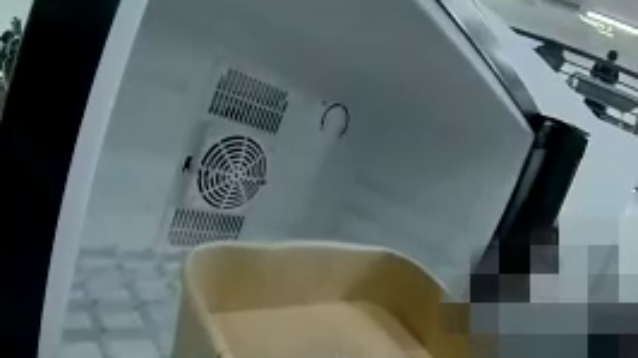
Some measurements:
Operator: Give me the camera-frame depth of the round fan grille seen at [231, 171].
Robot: 14.3in
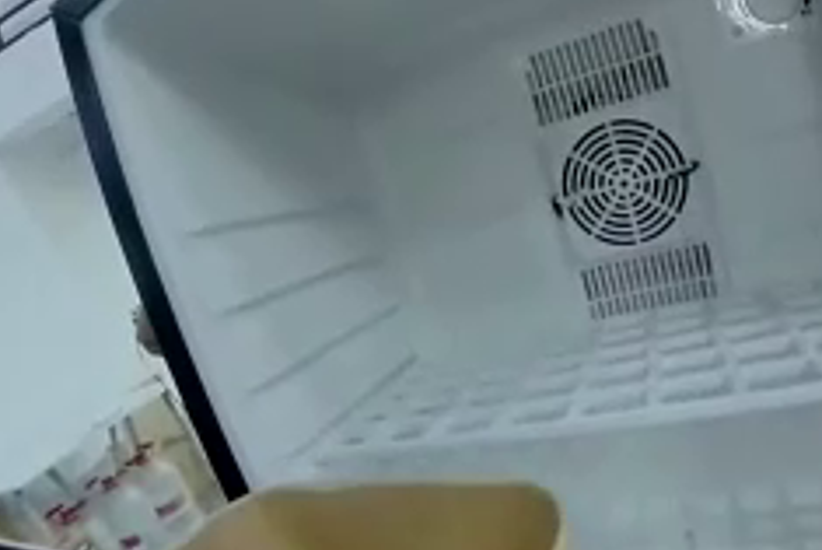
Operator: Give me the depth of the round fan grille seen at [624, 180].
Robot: 12.5in
